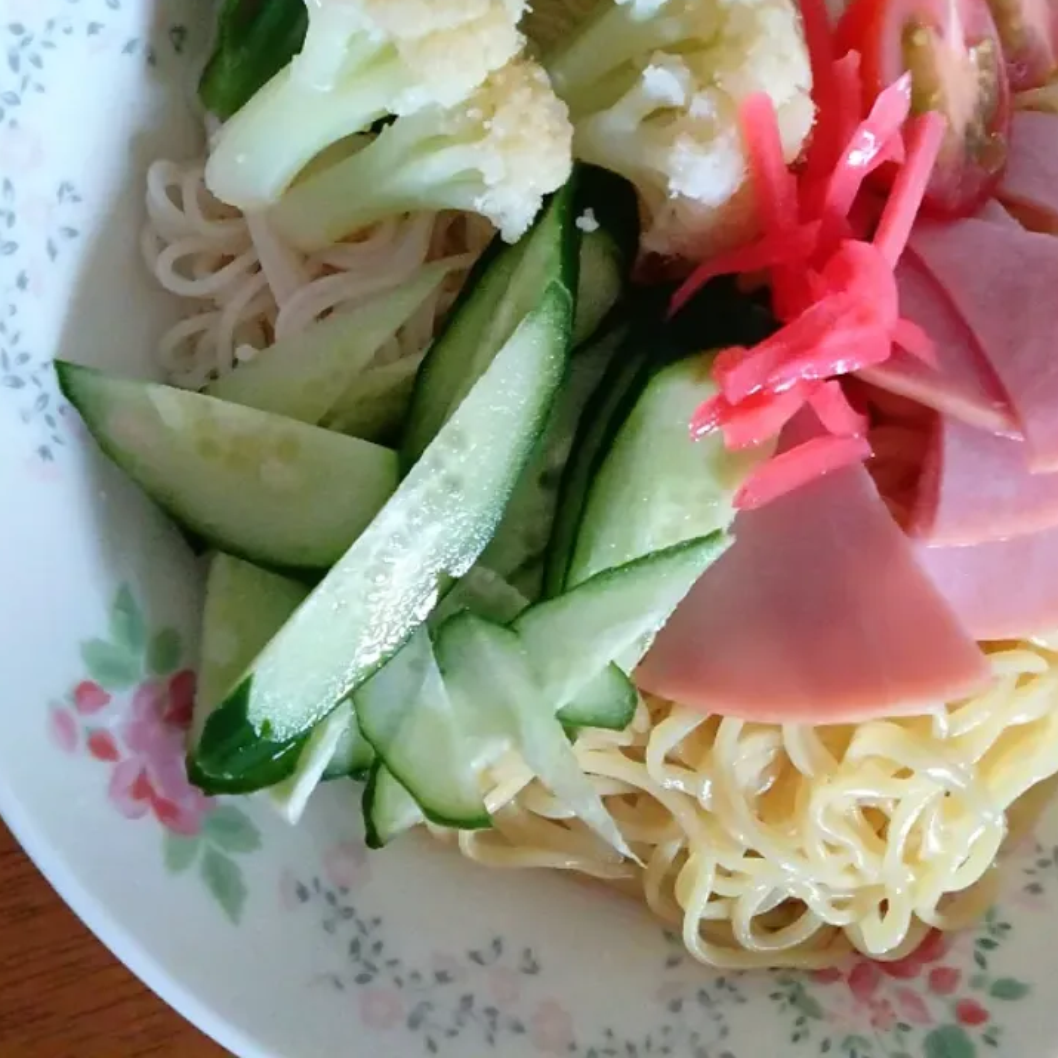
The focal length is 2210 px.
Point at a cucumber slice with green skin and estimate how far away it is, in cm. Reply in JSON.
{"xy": [391, 563], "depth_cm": 27.3}
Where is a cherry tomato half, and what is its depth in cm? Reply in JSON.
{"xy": [940, 71], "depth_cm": 30.8}
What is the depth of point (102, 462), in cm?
28.4
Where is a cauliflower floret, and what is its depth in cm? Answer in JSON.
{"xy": [685, 77], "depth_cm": 28.2}
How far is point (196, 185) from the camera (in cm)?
29.3
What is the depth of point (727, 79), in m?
0.282
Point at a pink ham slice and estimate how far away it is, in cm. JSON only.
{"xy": [816, 617], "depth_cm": 29.5}
